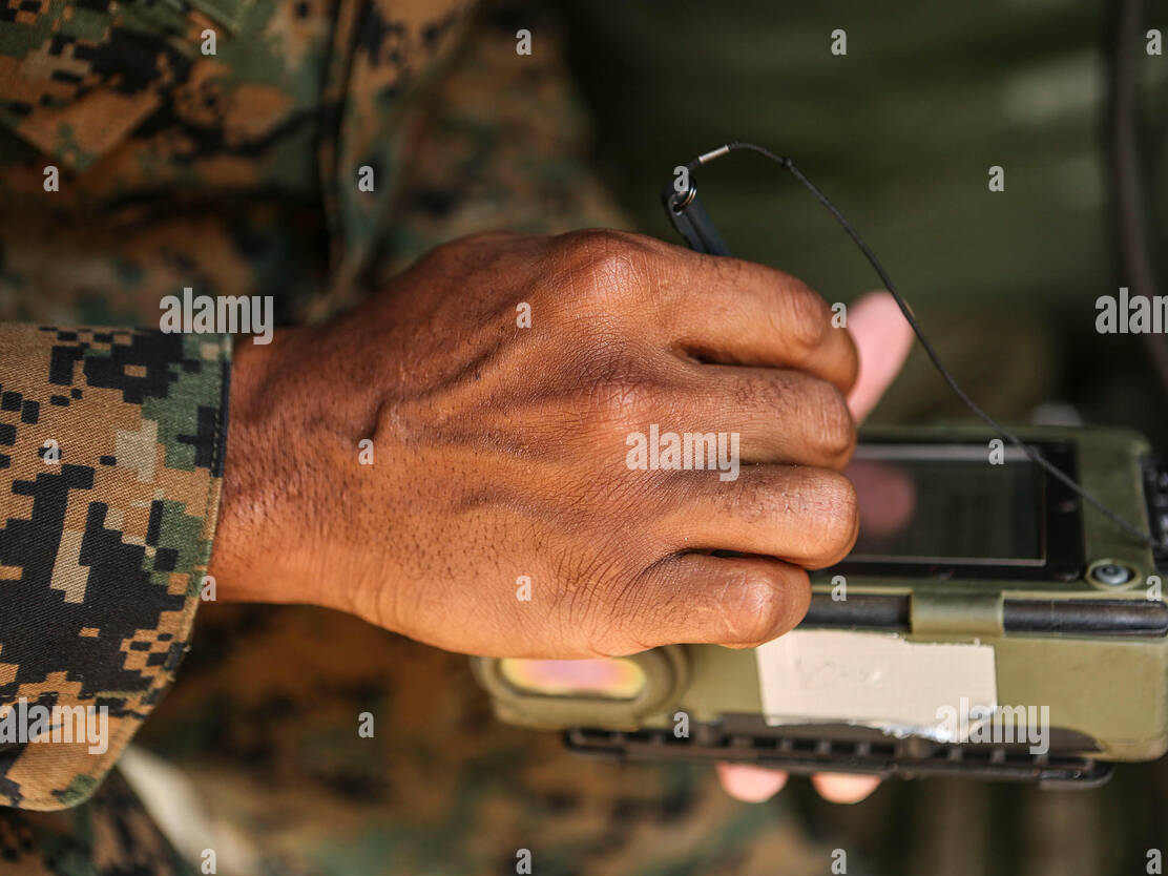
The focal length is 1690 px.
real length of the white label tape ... 5.4 cm.
